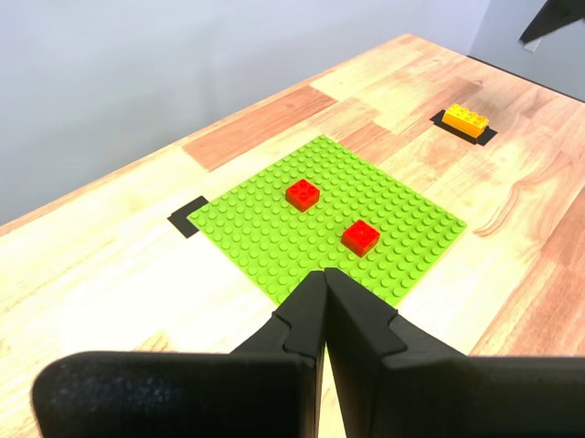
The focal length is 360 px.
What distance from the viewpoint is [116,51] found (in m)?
0.913

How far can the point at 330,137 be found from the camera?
1.884 feet

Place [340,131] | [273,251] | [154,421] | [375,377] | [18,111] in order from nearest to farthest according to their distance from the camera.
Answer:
[154,421]
[375,377]
[273,251]
[340,131]
[18,111]

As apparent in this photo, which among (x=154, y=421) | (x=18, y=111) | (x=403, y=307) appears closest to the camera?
(x=154, y=421)

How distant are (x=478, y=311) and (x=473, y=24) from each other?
8.112ft

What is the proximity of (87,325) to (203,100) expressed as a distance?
97.6cm

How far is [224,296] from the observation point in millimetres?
382

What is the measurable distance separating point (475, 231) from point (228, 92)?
101.3 cm

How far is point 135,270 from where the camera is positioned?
0.399 meters

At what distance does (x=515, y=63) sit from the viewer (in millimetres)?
2275

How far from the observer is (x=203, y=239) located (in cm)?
43.0

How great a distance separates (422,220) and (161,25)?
883 mm

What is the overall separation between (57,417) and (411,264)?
1.358 ft

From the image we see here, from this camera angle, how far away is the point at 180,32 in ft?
3.294

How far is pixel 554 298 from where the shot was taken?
395 millimetres

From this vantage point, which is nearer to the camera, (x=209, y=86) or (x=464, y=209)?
(x=464, y=209)

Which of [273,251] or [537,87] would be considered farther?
[537,87]

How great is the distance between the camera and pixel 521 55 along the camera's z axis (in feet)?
7.334

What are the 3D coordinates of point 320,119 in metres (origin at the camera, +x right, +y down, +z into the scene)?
(0.051, -0.165, 0.604)

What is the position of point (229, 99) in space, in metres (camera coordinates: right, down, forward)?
(-0.212, -0.418, 1.266)

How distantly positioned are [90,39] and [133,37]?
0.352 feet

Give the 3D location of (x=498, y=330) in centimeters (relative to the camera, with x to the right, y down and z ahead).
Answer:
(21.5, 11.6, 36.7)

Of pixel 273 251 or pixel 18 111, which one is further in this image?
pixel 18 111
